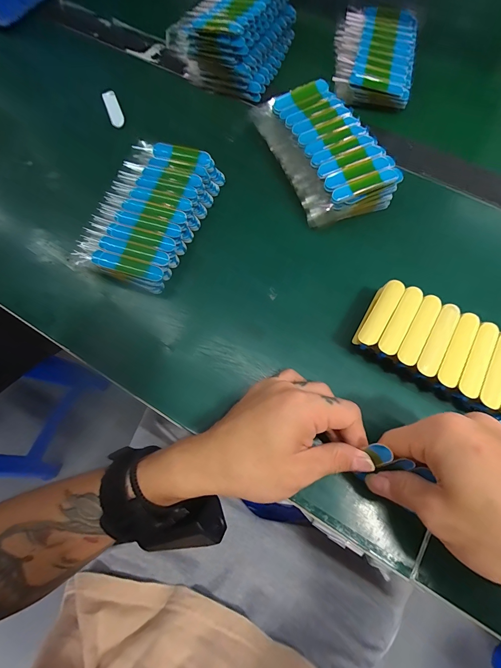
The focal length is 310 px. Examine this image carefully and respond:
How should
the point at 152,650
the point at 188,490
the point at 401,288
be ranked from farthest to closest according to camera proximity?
the point at 152,650, the point at 401,288, the point at 188,490

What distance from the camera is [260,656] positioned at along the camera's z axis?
0.326 metres

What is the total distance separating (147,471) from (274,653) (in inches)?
11.24

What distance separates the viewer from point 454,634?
2.775 feet

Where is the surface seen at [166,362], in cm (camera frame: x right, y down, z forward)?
(-7.5, 2.6, 28.2)

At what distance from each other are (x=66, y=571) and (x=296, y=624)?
298 millimetres

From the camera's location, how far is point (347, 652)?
14.51 inches

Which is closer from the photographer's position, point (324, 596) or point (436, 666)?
point (324, 596)

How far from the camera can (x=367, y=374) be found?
27.0 cm

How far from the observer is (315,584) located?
0.401 m

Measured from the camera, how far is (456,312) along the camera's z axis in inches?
9.76

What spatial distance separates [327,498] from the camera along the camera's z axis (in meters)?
0.240

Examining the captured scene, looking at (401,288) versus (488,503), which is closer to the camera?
(488,503)

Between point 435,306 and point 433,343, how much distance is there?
0.031m

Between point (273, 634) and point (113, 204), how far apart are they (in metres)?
0.521

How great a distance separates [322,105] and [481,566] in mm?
396

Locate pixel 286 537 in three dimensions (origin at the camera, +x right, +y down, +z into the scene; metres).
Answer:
(0.048, 0.275, 0.426)

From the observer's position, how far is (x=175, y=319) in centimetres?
29.1

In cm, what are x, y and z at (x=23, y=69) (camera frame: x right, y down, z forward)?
(-39.1, -45.5, 54.2)

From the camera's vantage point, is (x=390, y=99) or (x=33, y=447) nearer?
(x=390, y=99)

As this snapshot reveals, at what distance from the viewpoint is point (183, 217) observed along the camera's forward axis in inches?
11.87

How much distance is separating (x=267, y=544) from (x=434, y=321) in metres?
0.354

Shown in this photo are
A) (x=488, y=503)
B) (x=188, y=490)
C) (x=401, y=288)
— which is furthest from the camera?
(x=401, y=288)
